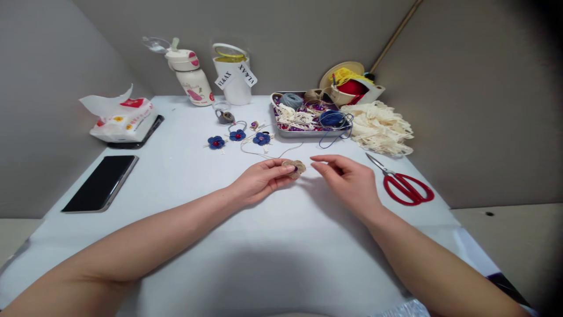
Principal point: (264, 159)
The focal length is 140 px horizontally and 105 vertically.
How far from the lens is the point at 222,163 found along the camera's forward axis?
0.34m

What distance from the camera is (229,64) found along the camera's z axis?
0.38 m

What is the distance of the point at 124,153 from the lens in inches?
13.74

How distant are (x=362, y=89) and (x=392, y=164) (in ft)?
1.00

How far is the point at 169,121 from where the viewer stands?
42.9 centimetres

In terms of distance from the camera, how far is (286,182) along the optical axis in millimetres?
265

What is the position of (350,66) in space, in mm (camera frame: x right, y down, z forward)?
(271, -388, 432)

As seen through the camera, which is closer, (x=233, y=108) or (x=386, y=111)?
(x=386, y=111)

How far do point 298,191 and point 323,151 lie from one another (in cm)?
16.2

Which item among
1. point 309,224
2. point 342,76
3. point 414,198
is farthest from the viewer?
point 342,76

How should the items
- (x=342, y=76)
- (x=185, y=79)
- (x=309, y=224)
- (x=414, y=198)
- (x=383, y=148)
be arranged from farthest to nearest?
1. (x=342, y=76)
2. (x=185, y=79)
3. (x=383, y=148)
4. (x=414, y=198)
5. (x=309, y=224)

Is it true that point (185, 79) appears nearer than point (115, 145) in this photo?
No

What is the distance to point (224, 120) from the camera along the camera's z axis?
416 mm

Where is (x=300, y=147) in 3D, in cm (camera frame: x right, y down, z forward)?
(9.8, -3.9, 37.1)

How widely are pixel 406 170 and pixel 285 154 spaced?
29.4cm

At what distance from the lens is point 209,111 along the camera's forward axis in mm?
468

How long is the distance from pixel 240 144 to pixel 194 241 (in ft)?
0.91

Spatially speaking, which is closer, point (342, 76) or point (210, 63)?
point (210, 63)

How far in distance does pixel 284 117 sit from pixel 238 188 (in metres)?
0.29

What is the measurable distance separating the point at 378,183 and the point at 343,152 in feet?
0.39

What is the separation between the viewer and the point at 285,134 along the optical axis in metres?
0.37

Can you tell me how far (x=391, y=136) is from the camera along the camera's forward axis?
321mm

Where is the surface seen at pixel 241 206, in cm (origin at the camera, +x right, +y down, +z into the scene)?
(-4.0, 10.7, 23.1)
